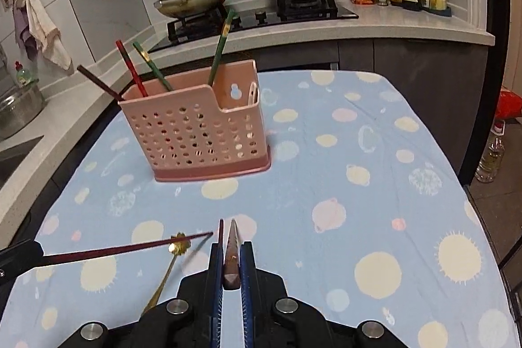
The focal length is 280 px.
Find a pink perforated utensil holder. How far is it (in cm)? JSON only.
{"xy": [197, 130], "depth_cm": 35.8}
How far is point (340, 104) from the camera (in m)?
0.486
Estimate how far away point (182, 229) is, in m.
0.354
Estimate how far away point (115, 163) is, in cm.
49.8
